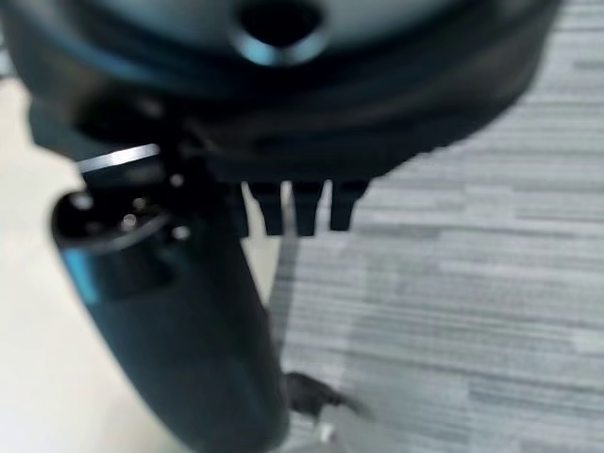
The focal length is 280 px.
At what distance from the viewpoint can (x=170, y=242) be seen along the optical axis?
0.062 meters

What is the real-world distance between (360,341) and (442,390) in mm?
163

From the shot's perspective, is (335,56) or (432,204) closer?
(335,56)

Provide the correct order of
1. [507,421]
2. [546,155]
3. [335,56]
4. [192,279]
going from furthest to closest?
[546,155] → [507,421] → [192,279] → [335,56]

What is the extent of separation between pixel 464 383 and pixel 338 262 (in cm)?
32.2

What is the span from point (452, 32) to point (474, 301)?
2.027 feet

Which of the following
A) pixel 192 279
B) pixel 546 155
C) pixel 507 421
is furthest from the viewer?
pixel 546 155

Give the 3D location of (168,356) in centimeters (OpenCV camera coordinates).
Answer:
(-3.3, 3.0, 7.1)

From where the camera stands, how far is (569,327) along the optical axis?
1.643ft

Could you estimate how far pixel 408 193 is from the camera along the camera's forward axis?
647mm

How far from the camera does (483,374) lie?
51.3cm

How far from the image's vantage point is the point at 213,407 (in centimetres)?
8.4

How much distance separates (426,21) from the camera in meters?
0.040

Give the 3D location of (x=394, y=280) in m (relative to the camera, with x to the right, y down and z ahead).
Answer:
(0.196, 0.095, 0.597)

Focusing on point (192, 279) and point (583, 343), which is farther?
point (583, 343)

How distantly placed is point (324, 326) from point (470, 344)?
277 mm

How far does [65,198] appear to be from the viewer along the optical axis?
62 mm

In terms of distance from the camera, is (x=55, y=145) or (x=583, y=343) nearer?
(x=55, y=145)

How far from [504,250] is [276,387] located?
623 mm

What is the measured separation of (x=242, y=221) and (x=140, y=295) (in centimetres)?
5.3

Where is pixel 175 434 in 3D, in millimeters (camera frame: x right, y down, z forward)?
(-39, 61, 88)

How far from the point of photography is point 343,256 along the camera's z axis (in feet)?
2.105

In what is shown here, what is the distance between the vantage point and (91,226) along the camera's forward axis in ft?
0.199
